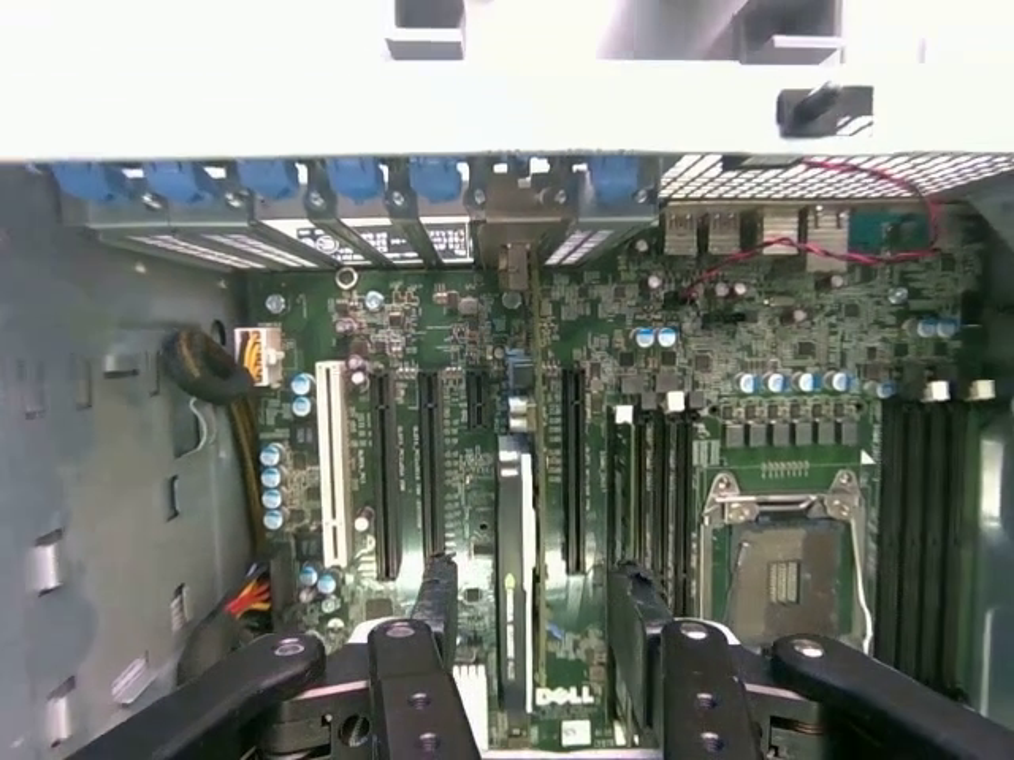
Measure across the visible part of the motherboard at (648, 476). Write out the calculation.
Actual span ≈ 27.3 cm
Opposite edges: (263, 503), (881, 460)
Span in the image = sqrt((881 - 263)^2 + (503 - 460)^2) = 619 px
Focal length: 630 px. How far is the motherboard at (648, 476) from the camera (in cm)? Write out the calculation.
Depth = focal length * actual span / span in the image = 630 * 27.3 / 619 = 27.8 cm
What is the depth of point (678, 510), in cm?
27.4
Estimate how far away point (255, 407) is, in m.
0.27
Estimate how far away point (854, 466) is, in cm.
27.9
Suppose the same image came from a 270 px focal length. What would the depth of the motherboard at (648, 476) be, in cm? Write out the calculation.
Depth = focal length * actual span / span in the image = 270 * 27.3 / 619 = 11.9 cm
